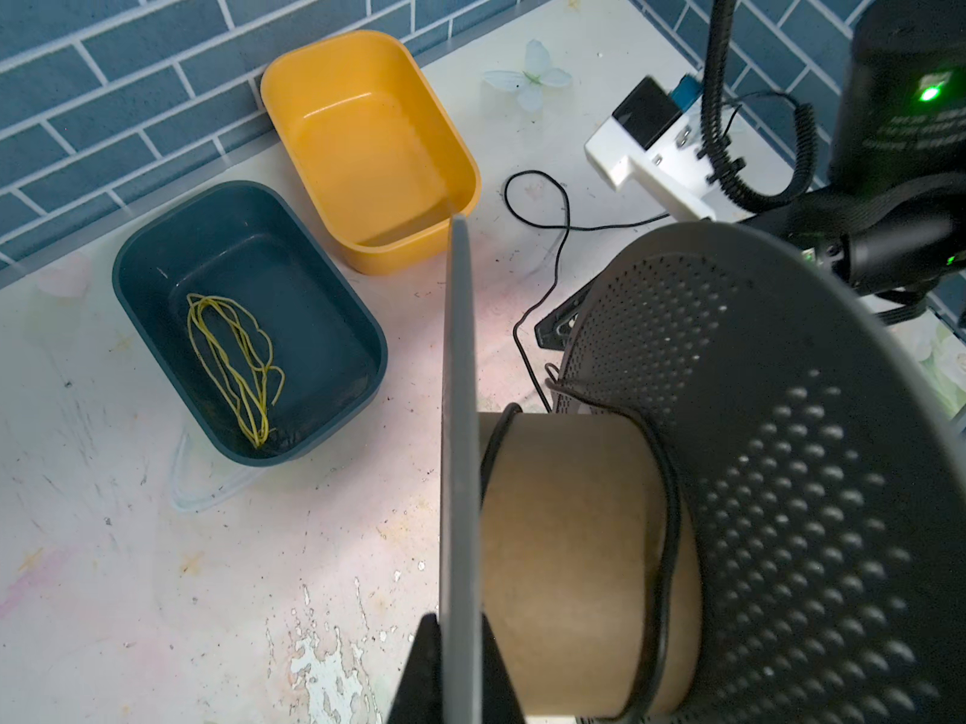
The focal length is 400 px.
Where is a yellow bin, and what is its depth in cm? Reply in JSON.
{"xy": [383, 161], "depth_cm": 48.0}
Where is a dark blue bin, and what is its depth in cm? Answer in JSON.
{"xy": [230, 245], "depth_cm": 42.9}
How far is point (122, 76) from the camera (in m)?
0.375
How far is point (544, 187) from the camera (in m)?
0.495
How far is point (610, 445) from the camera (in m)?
0.130
